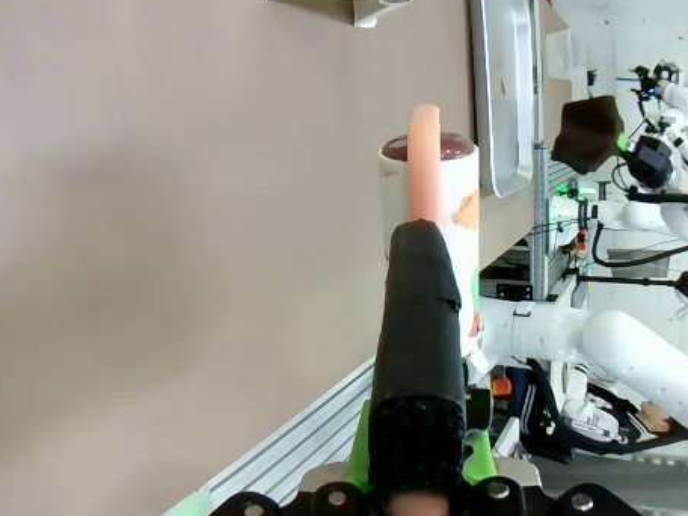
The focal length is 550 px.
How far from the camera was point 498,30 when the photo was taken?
867 mm

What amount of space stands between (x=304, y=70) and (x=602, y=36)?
364.7 centimetres

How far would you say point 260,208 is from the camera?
39.7 cm

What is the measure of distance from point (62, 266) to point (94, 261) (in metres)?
0.020

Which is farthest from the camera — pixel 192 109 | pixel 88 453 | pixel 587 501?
pixel 192 109

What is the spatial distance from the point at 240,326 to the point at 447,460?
0.300m

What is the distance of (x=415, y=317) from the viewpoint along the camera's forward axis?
0.126 m

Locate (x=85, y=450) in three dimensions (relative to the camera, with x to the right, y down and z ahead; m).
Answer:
(-0.149, 0.109, 0.276)

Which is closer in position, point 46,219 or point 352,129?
point 46,219

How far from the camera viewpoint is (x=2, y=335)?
9.19 inches

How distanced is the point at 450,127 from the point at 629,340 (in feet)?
1.703

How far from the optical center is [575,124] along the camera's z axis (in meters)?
0.879

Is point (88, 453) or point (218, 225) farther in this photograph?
point (218, 225)

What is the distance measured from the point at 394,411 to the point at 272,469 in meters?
0.588

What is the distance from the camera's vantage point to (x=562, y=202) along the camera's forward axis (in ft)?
7.113

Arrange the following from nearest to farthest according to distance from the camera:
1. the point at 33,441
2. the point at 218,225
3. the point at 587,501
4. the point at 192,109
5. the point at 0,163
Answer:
the point at 587,501 → the point at 0,163 → the point at 33,441 → the point at 192,109 → the point at 218,225

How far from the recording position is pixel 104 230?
11.20 inches

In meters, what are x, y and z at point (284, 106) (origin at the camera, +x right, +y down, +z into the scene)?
(-0.047, -0.116, 0.408)

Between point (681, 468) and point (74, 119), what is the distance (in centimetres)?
456.0

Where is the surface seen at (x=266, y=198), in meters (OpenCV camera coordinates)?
(-0.058, -0.044, 0.401)

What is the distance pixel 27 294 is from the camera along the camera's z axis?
9.66 inches

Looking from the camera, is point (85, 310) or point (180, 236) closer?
point (85, 310)

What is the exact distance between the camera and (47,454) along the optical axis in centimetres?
25.5
